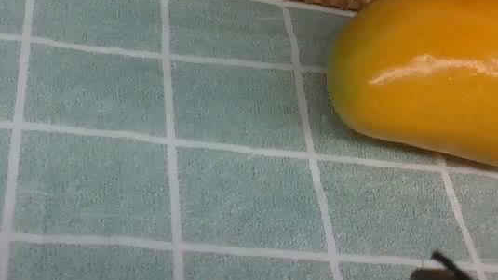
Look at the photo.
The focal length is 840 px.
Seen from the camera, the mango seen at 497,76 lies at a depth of 262 millimetres.
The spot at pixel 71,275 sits 229 millimetres from the camera.
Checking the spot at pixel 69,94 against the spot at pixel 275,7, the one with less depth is the spot at pixel 69,94.
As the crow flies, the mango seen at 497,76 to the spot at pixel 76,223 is 135 millimetres.
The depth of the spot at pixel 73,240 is 237 millimetres.
